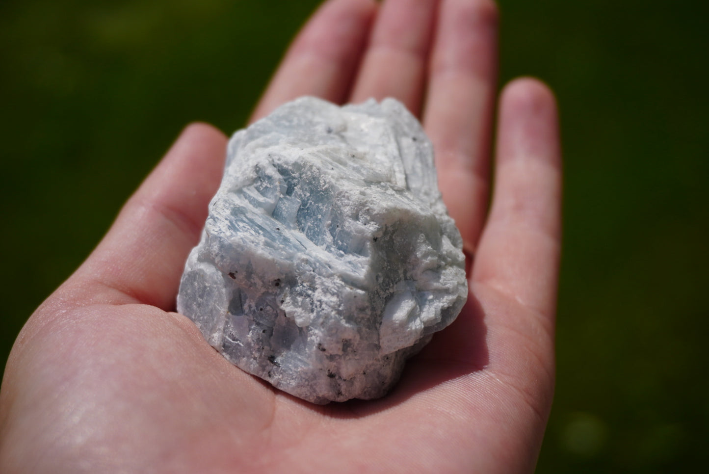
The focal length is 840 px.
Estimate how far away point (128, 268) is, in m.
0.179
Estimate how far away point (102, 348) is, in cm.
15.6
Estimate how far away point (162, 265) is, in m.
0.183
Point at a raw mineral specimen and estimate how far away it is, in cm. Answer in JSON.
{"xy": [326, 250], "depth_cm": 16.5}
